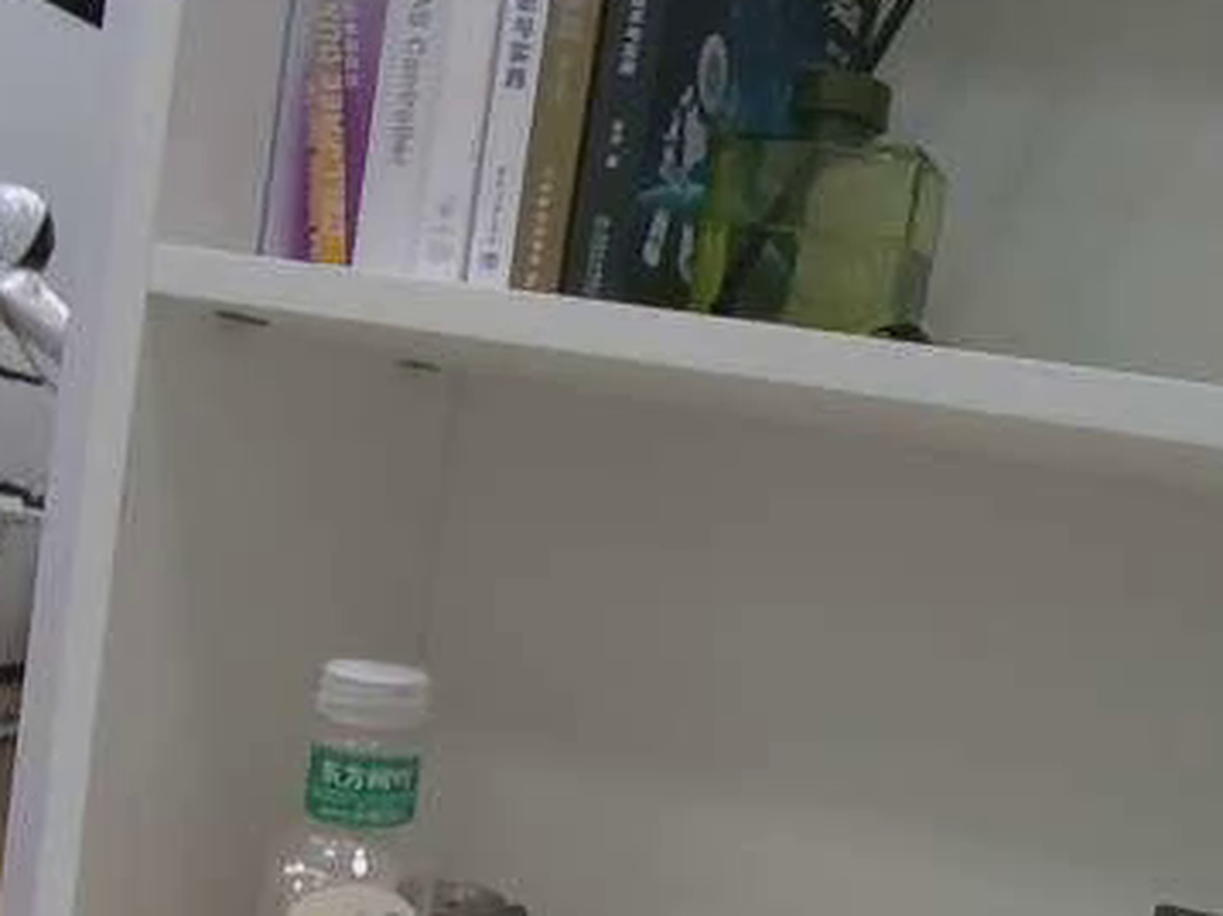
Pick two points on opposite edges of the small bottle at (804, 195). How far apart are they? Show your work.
Real span ≈ 9.5 cm
Edge pixels: (707, 181), (940, 215)
Span in pixels = √((940 − 707)² + (215 − 181)²) = 235 px
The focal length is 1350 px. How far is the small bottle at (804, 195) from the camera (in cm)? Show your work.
Depth = focal length × real span / span in pixels = 1350 × 9.5 / 235 = 54.6 cm
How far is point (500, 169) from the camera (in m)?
0.499
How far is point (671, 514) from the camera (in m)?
0.684
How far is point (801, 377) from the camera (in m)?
0.422
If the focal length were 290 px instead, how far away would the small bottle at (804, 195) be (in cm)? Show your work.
Depth = focal length × real span / span in pixels = 290 × 9.5 / 235 = 11.7 cm
